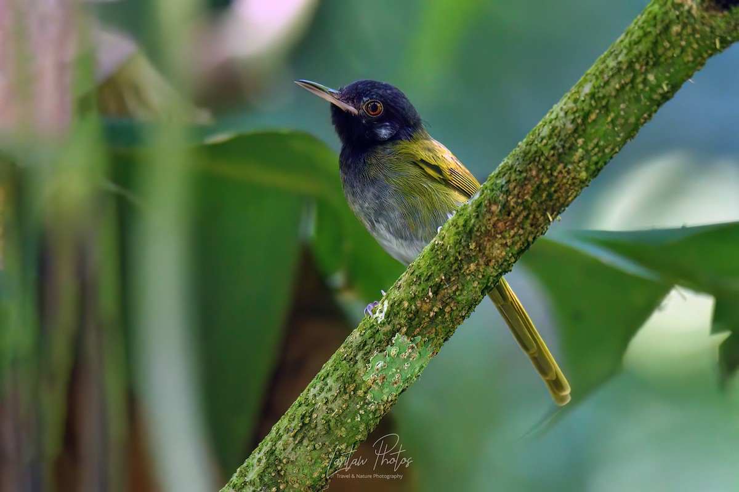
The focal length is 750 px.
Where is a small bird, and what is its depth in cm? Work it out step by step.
Pixel: (413, 192)
Endpoints: (302, 80), (568, 400)
Span in the image = √((568 − 302)² + (400 − 80)²) = 416 px
Real span ≈ 12.3 cm
Depth = focal length × real span / span in the image = 750 × 12.3 / 416 = 22.2 cm
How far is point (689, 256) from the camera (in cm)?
25.3
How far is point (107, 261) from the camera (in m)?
0.269
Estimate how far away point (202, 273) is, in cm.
27.2
